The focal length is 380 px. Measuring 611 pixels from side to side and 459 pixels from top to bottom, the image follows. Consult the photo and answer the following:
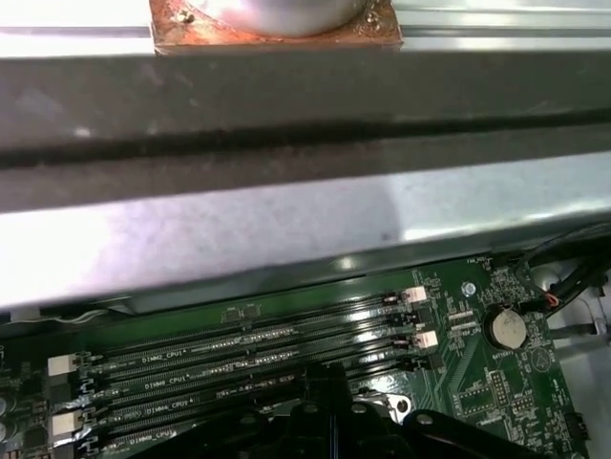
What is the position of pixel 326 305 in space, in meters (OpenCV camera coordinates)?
(0.011, 0.034, 0.179)

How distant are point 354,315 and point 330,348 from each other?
0.064ft

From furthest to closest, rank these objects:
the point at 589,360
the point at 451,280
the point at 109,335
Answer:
the point at 589,360
the point at 451,280
the point at 109,335

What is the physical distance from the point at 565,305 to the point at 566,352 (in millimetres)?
28

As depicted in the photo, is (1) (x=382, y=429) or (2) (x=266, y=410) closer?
(1) (x=382, y=429)

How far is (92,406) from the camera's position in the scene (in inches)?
5.62

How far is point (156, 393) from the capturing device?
15.5 centimetres

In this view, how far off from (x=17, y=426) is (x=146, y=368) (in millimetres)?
49

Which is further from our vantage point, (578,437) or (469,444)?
(578,437)

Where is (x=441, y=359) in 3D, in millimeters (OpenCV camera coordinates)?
(62, 57, 170)

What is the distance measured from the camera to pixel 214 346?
0.165m

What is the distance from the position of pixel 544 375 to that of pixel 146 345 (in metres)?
0.200

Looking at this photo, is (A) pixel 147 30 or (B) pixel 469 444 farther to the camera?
(A) pixel 147 30

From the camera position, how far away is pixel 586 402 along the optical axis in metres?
0.215

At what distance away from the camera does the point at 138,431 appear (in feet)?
0.492

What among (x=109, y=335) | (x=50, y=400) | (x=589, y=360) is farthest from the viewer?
(x=589, y=360)

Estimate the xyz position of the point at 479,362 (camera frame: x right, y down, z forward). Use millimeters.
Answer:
(90, 66, 192)

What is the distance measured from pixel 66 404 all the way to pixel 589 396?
0.266 metres

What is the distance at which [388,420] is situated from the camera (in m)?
0.110

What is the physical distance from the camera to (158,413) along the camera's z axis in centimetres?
15.4

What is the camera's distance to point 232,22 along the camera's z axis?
220mm

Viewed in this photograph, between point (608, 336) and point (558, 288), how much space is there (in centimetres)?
4.6

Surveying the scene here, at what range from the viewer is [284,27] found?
0.737 feet
